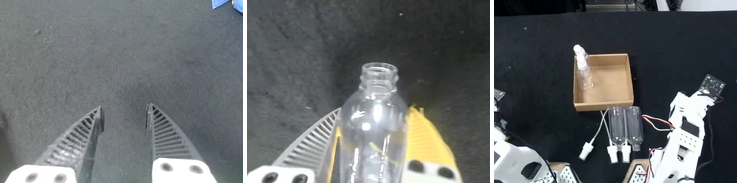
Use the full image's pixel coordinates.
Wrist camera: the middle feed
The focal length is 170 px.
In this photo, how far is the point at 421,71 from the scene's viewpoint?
108mm

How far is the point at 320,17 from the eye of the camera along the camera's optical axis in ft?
0.33

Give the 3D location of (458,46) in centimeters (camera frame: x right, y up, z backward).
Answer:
(5.5, 2.5, -10.0)

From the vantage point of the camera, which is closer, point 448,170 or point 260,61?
point 448,170

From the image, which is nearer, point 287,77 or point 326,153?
point 326,153

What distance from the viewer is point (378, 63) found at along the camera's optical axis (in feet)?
0.35

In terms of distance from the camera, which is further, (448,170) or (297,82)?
(297,82)

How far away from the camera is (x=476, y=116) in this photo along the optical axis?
118 mm

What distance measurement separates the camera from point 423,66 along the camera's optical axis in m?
0.11

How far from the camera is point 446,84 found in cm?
11.0

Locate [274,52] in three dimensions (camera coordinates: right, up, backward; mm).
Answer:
(-58, 24, -112)

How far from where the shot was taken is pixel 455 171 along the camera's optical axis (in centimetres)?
7.6

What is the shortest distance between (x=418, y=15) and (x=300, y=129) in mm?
115

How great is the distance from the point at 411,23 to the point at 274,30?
0.08 m

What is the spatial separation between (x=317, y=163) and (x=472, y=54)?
0.10m

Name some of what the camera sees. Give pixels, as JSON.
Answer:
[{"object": "clear bottle", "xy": [374, 130]}]

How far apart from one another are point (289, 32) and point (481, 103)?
5.11 inches

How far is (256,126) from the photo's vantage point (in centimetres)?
14.2
